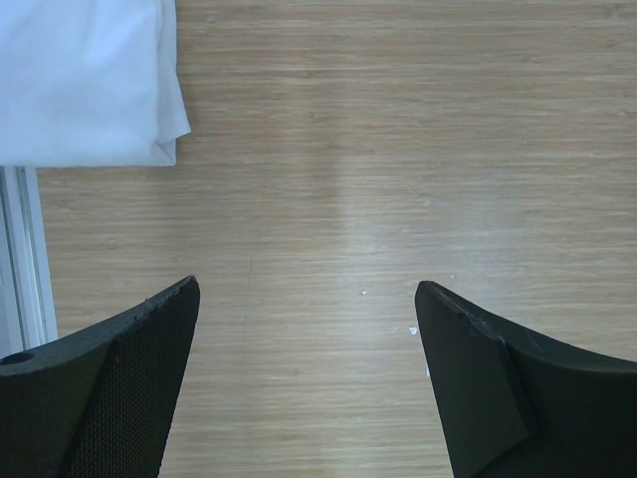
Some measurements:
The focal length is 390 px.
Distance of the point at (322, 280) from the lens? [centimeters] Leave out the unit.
35.2

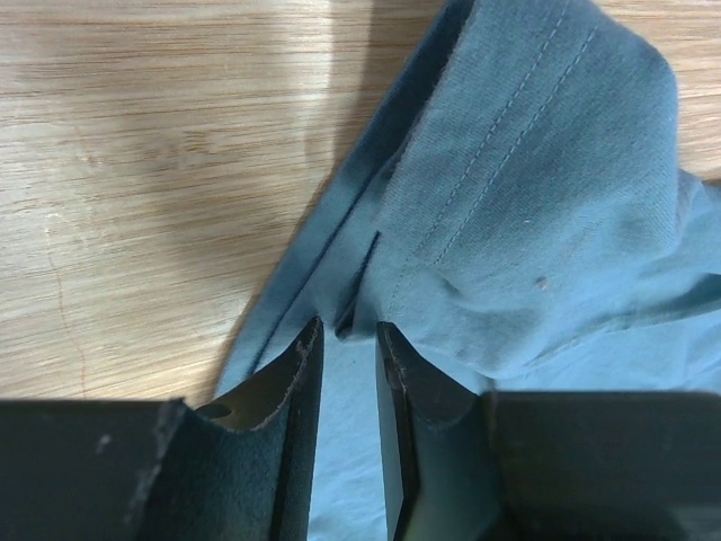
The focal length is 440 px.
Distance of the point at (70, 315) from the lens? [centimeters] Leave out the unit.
11.3

